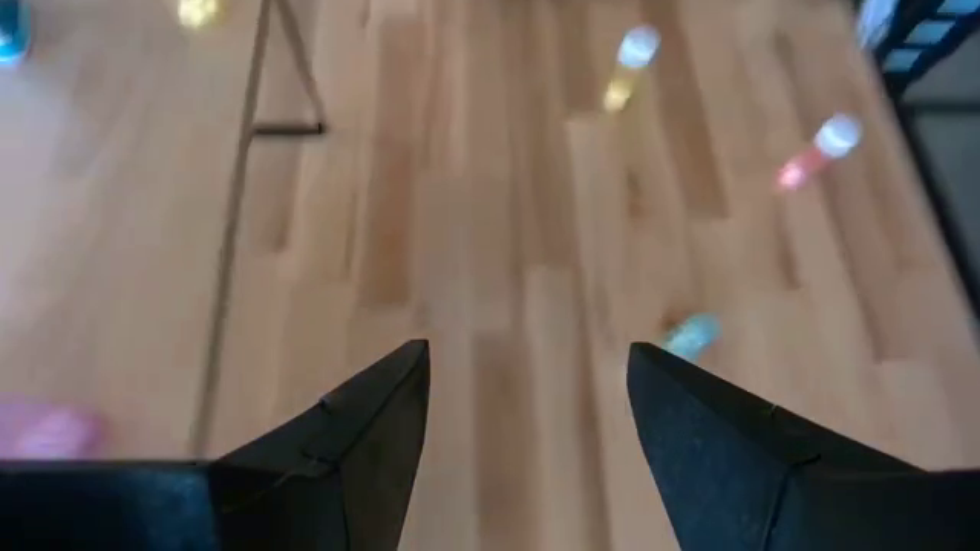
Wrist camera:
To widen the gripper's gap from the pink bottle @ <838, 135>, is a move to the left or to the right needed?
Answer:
left
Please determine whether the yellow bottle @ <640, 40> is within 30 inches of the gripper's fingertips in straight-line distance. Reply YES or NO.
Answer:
YES
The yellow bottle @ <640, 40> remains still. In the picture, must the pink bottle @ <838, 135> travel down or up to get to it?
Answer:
up
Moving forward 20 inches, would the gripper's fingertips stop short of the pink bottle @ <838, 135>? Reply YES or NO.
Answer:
NO
